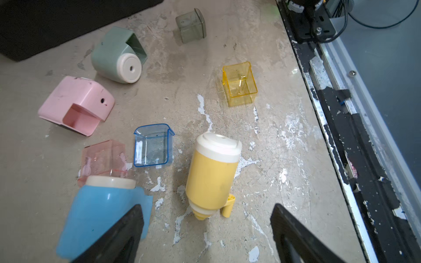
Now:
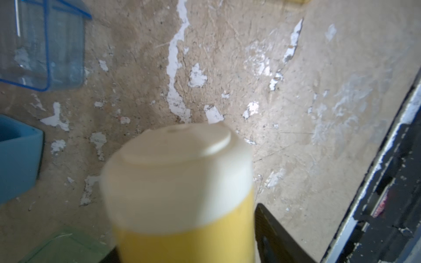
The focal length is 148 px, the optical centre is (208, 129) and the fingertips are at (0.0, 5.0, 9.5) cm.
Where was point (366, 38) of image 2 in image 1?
[283, 102]
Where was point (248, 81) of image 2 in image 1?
[245, 134]
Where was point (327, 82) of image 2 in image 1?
[278, 122]
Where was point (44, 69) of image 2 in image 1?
[153, 162]
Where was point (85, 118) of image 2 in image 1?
[173, 180]
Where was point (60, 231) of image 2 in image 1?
out of view
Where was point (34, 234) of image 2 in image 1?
out of view
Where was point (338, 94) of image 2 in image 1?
[286, 124]
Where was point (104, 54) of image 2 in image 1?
[180, 146]
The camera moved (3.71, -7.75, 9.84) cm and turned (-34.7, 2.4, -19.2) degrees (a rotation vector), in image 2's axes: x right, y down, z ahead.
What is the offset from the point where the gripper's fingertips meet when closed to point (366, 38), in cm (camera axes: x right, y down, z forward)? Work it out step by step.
Same point in image 1: (283, 102)
Lens distortion: small, but non-square pixels can throw off triangulation
Estimated depth: about 10.2 cm
Right of the camera: about 11.0 cm
Down from the camera: about -5.9 cm
Offset = (right, down, depth) - fingertips = (11.0, -5.9, 10.2) - (0.0, 5.0, 9.5) = (11.0, -10.9, 0.7) cm
Is that point where the fingertips would close? no
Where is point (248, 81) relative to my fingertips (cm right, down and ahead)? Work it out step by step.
Same point in image 1: (245, 134)
Lens distortion: small, but non-square pixels can throw off triangulation
Estimated depth: about 10.9 cm
Right of the camera: about 2.9 cm
Down from the camera: about -3.3 cm
Offset = (right, down, depth) - fingertips = (2.9, -3.3, 10.9) - (0.0, 5.0, 9.5) = (2.9, -8.3, 1.4) cm
Is that point where the fingertips would close? no
